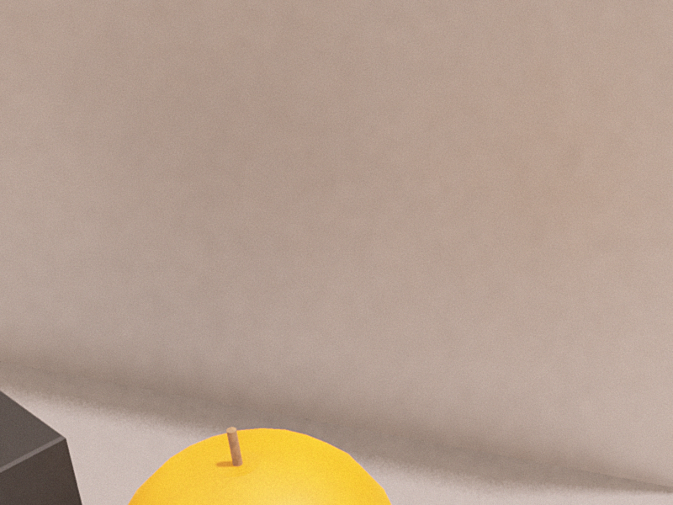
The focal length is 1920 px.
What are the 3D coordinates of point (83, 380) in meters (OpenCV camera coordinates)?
(-0.087, 0.044, 0.663)

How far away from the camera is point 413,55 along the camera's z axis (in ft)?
1.753

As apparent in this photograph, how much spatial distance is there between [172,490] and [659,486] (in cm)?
16.3

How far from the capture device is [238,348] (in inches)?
24.52

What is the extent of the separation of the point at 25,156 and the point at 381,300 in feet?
0.428

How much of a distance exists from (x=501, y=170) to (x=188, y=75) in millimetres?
103

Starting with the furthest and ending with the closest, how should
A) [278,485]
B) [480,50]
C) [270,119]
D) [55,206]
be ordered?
[55,206], [270,119], [480,50], [278,485]

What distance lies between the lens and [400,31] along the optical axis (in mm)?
532

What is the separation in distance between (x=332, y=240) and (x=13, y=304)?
0.457 ft

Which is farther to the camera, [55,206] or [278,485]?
[55,206]

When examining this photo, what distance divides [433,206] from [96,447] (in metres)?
0.148

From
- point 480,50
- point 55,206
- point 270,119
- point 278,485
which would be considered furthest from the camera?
point 55,206

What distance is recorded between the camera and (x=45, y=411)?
649mm

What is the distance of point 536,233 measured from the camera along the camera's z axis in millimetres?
544

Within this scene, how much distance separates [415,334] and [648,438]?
0.076 m

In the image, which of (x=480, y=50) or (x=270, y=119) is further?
(x=270, y=119)

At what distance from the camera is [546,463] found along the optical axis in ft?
1.919

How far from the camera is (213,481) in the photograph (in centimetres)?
47.5

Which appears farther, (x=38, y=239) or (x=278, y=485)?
(x=38, y=239)

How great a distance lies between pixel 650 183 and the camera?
0.518m

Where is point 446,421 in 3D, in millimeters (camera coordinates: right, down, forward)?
(34, 52, 596)

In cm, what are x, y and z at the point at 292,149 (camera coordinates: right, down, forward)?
(-1.3, -3.1, 57.1)

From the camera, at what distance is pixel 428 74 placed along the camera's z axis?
535 mm
